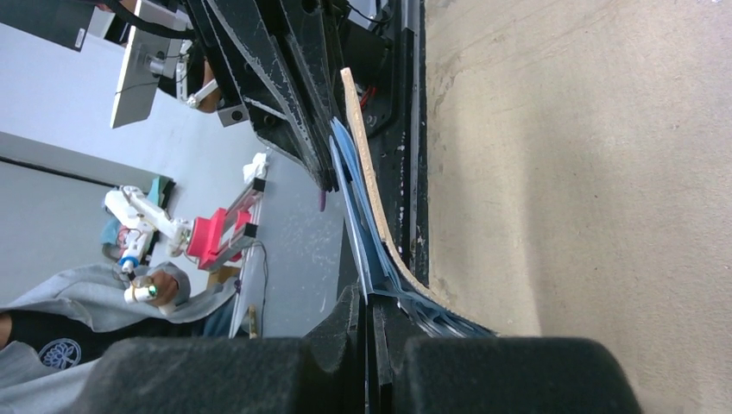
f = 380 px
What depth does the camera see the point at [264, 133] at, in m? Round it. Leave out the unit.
0.21

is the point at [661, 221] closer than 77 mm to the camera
no

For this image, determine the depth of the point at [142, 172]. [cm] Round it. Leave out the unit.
245

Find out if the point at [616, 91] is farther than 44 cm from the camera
no

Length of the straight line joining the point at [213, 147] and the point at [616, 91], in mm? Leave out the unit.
2751

